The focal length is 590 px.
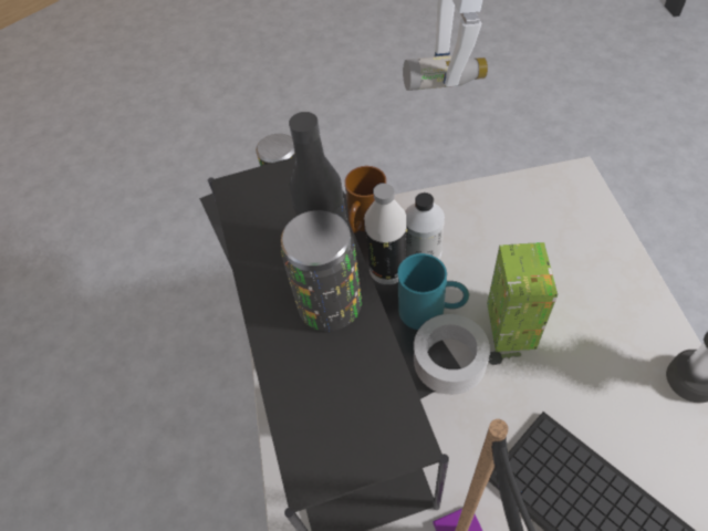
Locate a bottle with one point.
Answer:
(424, 227)

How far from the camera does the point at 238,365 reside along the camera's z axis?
6.525ft

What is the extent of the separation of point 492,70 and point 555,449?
2287 millimetres

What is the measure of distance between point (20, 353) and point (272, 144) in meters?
1.534

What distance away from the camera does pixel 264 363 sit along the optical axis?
0.703m

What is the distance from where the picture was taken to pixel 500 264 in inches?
33.12

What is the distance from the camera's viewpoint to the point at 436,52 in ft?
2.787

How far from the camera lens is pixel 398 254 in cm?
95.0

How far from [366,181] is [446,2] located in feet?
1.164

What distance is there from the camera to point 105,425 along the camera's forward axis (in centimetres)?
190.4

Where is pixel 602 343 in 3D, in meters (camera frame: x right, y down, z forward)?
(0.386, 0.121, 0.920)

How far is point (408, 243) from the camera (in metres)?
0.990

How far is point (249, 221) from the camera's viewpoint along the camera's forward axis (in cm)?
83.0

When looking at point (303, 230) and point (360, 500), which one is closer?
point (303, 230)

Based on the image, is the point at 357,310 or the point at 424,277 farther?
the point at 424,277

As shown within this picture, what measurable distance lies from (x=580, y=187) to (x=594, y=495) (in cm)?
56.0

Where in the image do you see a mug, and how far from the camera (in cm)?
(362, 186), 108.1 cm

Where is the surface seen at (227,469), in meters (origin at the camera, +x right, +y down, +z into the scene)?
(-0.384, 0.619, 1.793)

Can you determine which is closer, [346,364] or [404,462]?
[404,462]
